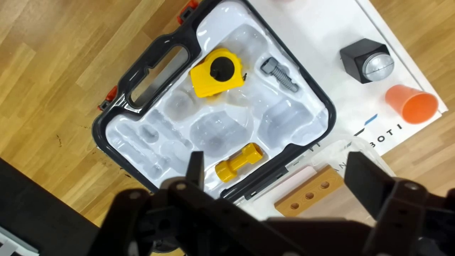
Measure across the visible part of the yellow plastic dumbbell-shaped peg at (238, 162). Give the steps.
Physical size ≈ 6.9 cm
Edge pixels: (218, 176), (260, 148)
Size in the image = √((260 - 218)² + (176 - 148)²) = 50 px
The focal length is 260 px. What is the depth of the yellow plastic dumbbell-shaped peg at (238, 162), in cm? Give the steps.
Depth = focal length · physical size / size in the image = 260 · 6.9 / 50 = 35.9 cm
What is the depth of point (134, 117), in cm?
34.8
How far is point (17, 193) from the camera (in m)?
1.487
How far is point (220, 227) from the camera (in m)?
0.084
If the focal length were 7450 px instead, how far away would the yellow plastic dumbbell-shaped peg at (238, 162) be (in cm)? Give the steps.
Depth = focal length · physical size / size in the image = 7450 · 6.9 / 50 = 1028.1 cm
